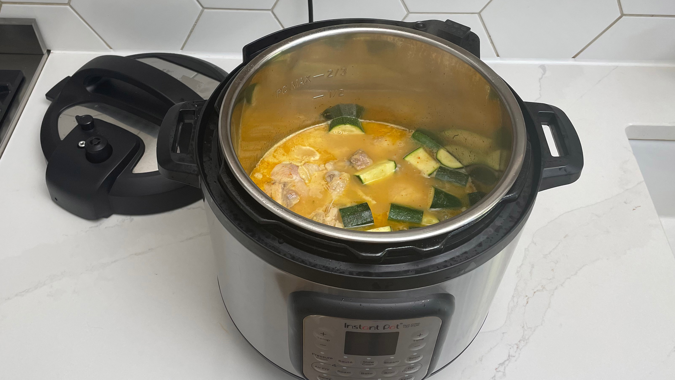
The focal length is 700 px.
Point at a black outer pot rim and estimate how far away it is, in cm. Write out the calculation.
Location: (355, 270)
Opposite edges: (206, 203), (511, 241)
Apparent size = √((511 - 206)² + (241 - 203)²) = 307 px
Real size ≈ 22.3 cm
Depth = focal length × real size / apparent size = 700 × 22.3 / 307 = 50.8 cm
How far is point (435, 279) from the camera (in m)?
0.50
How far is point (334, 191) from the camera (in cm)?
71.4
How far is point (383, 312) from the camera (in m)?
0.50
